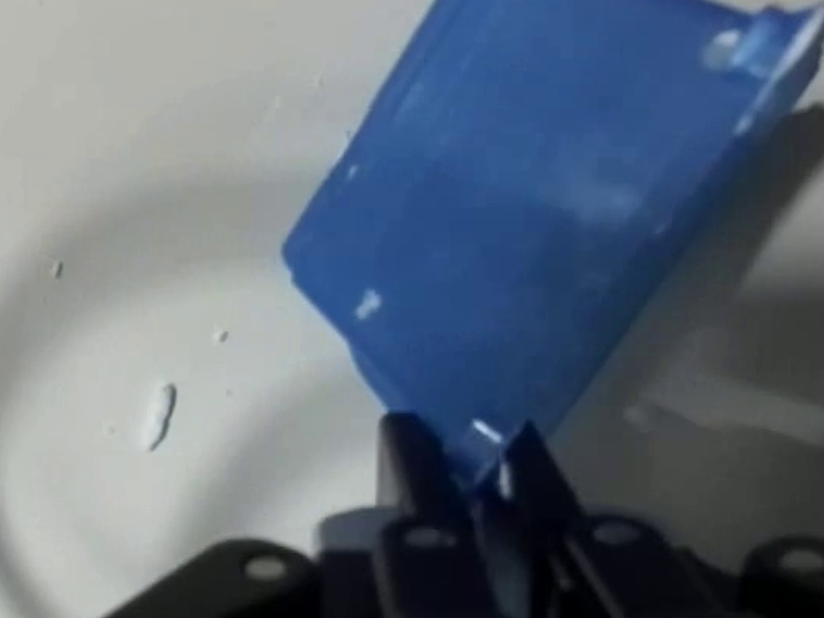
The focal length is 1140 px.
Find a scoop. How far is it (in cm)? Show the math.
Pixel: (522, 181)
Endpoints: (399, 56), (680, 260)
Span in the image = √((680 − 399)² + (260 − 56)²) = 347 px
True span ≈ 5.1 cm
Distance from the camera = focal length × true span ÷ span in the image = 1140 × 5.1 ÷ 347 = 16.8 cm
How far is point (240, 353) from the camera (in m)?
0.211
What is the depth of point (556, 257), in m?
0.158
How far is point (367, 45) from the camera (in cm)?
19.6
